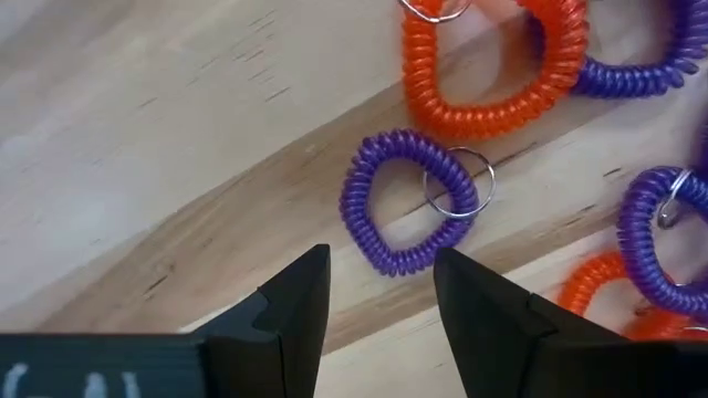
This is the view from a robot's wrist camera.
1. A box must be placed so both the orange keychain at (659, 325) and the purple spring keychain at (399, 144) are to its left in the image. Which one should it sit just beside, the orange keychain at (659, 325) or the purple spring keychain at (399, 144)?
the orange keychain
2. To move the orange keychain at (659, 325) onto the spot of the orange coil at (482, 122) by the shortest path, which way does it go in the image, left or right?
left
